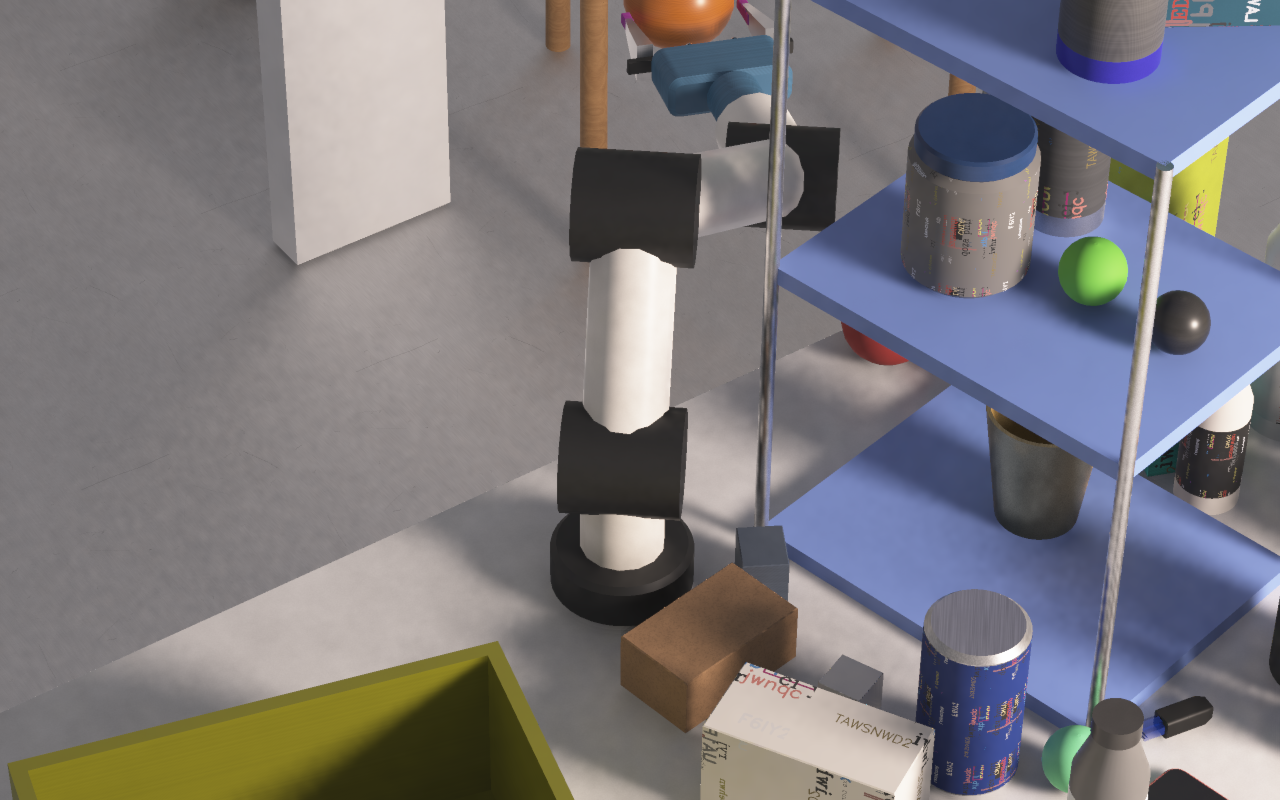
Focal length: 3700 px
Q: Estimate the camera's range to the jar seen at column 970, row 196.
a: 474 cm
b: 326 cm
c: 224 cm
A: c
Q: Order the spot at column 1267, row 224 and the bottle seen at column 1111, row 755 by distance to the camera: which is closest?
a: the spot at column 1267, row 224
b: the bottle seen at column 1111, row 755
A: b
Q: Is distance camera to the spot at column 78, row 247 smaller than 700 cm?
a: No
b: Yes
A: b
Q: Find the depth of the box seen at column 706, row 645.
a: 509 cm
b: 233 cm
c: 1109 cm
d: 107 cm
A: b
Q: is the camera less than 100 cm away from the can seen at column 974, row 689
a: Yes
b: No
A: b
